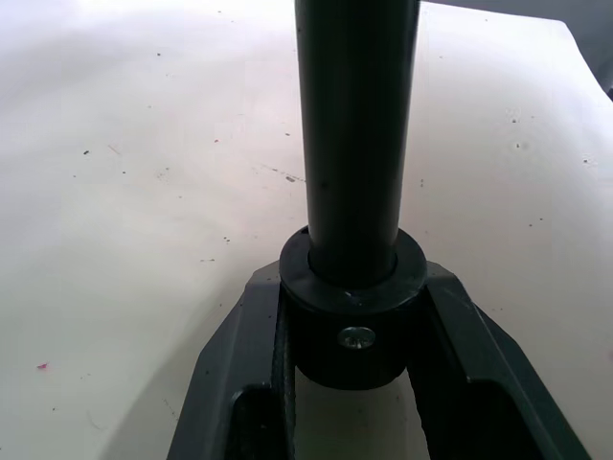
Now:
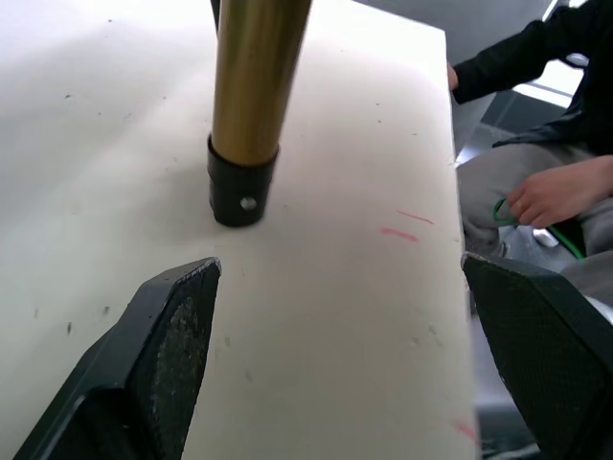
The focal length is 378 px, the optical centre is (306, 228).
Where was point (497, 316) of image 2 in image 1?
on the gripper
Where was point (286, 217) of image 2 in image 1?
hidden
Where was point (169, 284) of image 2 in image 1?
on the gripper
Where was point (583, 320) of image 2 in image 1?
on the gripper
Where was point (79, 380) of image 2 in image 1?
on the gripper
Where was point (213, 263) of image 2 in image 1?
on the gripper
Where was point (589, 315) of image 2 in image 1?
on the gripper
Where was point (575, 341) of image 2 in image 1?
on the gripper
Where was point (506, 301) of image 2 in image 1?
on the gripper
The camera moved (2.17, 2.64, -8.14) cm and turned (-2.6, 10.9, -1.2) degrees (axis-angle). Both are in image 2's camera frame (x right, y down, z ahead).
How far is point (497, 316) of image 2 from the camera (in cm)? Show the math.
Match in image 1: it moves with the camera, so can't triangulate
Estimated depth ≈ 8.6 cm
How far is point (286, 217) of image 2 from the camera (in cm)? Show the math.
Match in image 1: hidden, so can't triangulate
Estimated depth ≈ 18.6 cm
